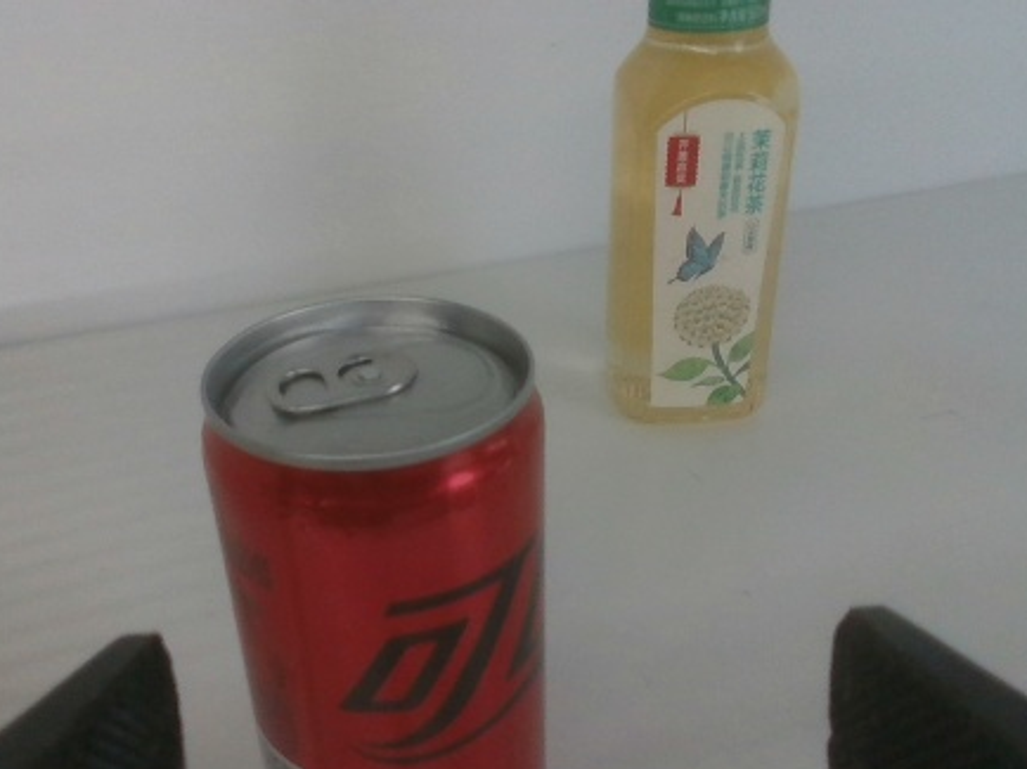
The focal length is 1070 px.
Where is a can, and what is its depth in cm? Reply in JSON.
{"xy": [384, 595], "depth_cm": 16.5}
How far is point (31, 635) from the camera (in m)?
0.338
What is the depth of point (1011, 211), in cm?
61.4
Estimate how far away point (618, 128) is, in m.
0.382
